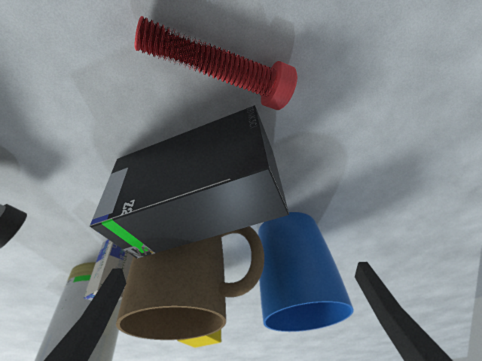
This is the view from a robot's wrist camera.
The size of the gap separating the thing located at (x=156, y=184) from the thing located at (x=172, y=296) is 0.010 m.
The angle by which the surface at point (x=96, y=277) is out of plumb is 1 deg.
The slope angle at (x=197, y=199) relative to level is 0 deg.
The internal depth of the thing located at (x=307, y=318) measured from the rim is 0.079 m.
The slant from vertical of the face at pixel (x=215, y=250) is 2 deg.
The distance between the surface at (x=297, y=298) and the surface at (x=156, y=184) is 0.130 m.
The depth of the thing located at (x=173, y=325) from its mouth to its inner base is 0.084 m.
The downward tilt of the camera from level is 45 deg.
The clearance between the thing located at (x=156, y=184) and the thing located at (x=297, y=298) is 0.073 m.
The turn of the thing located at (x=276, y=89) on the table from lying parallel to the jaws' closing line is 22 deg.
